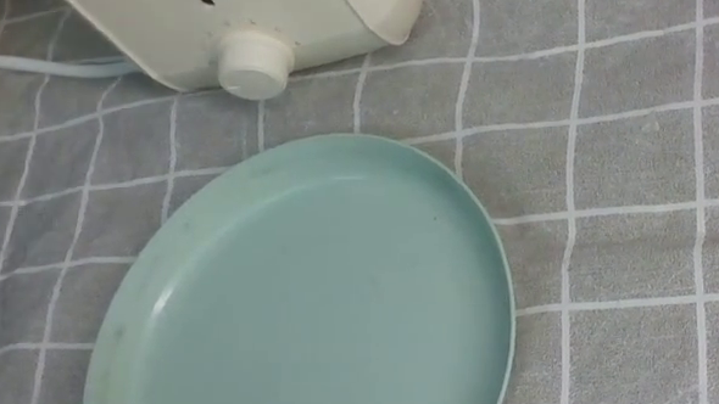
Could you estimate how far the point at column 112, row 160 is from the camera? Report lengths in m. That's 0.549m.
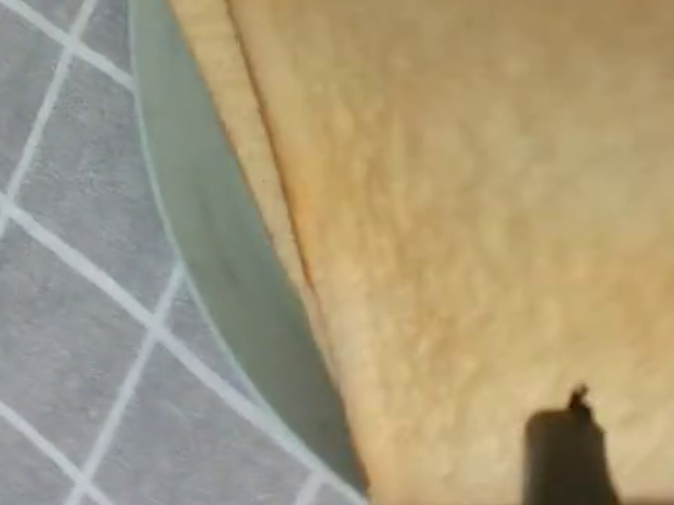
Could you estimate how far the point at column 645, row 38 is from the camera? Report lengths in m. That's 0.174m.
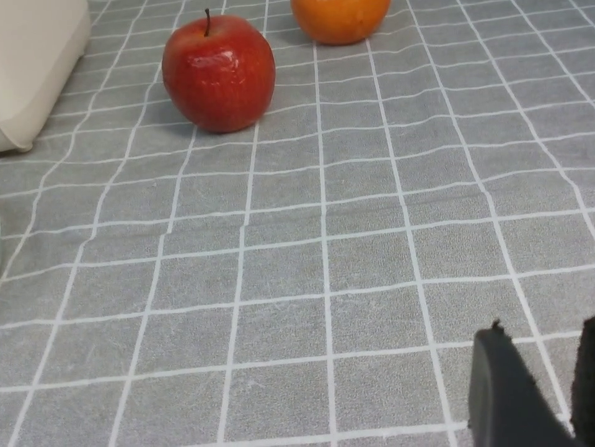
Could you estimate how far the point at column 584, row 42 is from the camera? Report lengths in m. That's 0.458m.
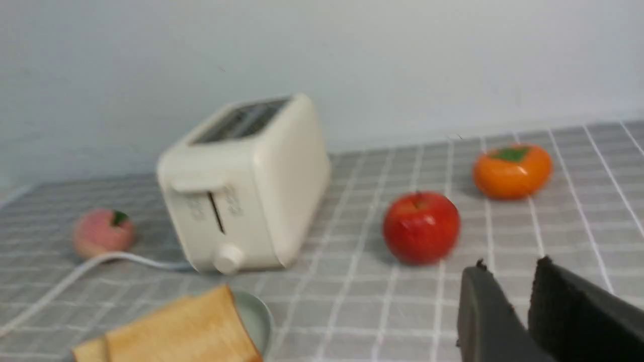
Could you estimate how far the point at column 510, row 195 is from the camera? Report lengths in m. That's 0.549m.
